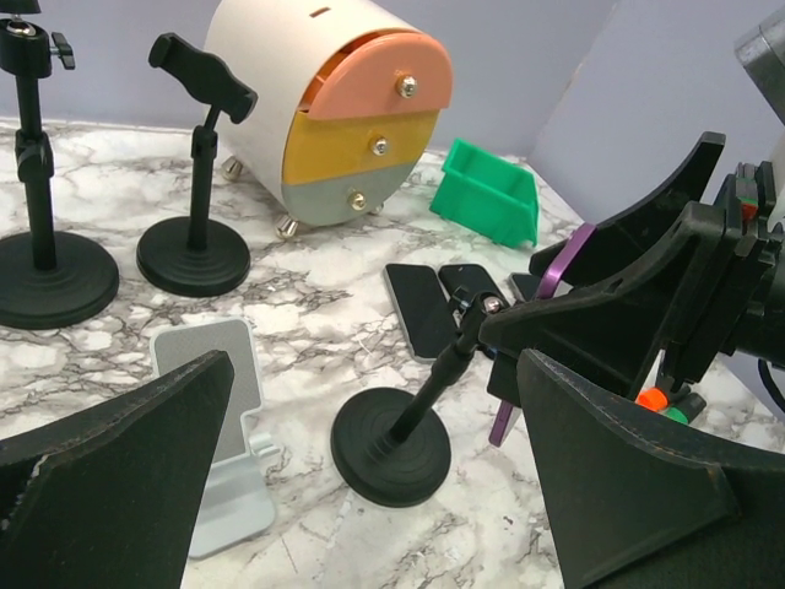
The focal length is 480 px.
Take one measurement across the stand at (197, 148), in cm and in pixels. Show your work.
True span ≈ 22.3 cm
Opposite edges: (192, 296), (201, 52)
Apparent span = √((201 - 192)² + (296 - 52)²) = 244 px
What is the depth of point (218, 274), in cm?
49.1
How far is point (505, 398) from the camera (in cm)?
26.8
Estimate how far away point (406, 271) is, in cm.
60.8
